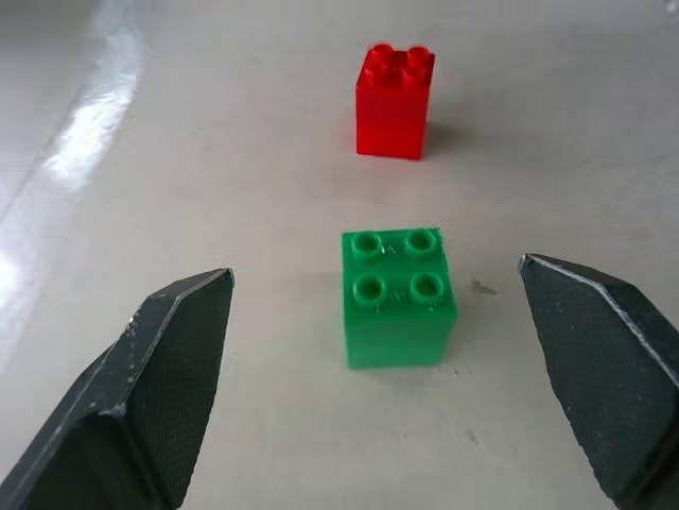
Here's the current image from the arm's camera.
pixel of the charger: Not in view.
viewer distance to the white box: No white box in view.
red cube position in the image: [395, 103]
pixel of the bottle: No bottle in this image.
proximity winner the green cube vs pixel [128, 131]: The green cube.
